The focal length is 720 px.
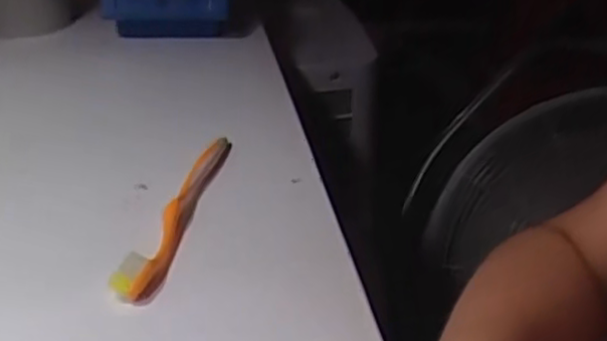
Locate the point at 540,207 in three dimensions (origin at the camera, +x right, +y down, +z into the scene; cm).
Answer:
(33.8, 5.3, 102.7)

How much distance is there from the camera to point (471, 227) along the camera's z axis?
1.023 meters

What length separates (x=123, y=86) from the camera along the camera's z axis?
76.0 cm

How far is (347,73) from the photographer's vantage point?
863mm

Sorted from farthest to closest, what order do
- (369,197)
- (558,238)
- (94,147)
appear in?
1. (369,197)
2. (94,147)
3. (558,238)

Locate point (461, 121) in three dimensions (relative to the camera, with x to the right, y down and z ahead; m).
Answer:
(0.229, -0.071, 1.046)

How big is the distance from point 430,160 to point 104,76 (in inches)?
19.71

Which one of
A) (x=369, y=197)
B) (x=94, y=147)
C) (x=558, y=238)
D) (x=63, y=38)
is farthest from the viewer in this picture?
(x=369, y=197)

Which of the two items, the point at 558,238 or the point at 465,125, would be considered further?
the point at 465,125

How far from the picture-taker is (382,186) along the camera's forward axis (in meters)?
1.007

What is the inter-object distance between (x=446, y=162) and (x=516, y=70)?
0.161 m

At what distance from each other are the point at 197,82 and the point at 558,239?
1.724ft

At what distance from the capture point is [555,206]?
1.026 m

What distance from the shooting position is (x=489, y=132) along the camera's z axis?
41.42 inches

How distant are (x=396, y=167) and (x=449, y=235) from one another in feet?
0.415

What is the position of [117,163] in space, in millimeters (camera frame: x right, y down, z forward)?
(-214, -8, 832)

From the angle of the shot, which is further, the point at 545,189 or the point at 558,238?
the point at 545,189

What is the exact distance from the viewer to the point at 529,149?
3.300 ft

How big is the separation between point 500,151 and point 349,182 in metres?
0.221

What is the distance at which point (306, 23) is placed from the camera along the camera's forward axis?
102.6 centimetres

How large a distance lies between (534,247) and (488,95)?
0.734 m

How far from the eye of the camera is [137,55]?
0.743 m

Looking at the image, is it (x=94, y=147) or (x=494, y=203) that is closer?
(x=94, y=147)
